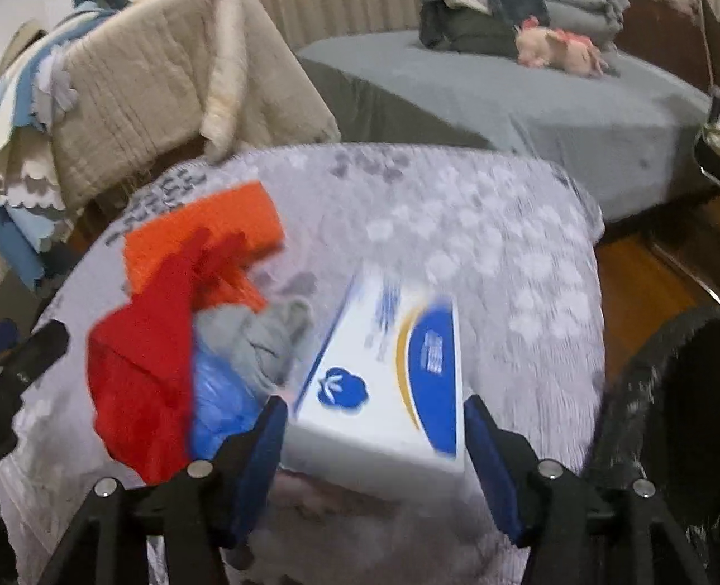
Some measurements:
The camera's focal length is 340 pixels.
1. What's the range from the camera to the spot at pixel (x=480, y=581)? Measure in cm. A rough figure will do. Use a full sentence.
Along the camera's viewing axis, the spot at pixel (x=480, y=581) is 10 cm out.
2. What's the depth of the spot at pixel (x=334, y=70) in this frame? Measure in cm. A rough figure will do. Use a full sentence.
In this image, the depth of the spot at pixel (x=334, y=70) is roughly 109 cm.
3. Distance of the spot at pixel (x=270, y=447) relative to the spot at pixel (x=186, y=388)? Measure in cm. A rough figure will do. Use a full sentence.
The distance separating the spot at pixel (x=186, y=388) and the spot at pixel (x=270, y=447) is roughly 6 cm.
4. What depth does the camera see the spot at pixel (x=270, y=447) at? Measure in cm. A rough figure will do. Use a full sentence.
From the viewpoint of this photo, the spot at pixel (x=270, y=447) is 9 cm away.
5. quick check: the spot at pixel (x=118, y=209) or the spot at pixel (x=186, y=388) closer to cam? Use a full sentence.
In this photo, of the spot at pixel (x=118, y=209) and the spot at pixel (x=186, y=388), the one closer to the camera is the spot at pixel (x=186, y=388).
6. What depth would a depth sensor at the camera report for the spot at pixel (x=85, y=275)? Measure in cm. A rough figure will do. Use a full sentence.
The camera's distance to the spot at pixel (x=85, y=275) comes out to 33 cm.
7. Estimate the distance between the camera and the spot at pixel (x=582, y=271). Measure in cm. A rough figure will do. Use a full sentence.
Relative to the camera, the spot at pixel (x=582, y=271) sits at a depth of 20 cm.
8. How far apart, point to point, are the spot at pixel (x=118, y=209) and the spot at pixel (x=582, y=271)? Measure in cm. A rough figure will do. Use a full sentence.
The real-world distance between the spot at pixel (x=118, y=209) and the spot at pixel (x=582, y=271) is approximately 227 cm.
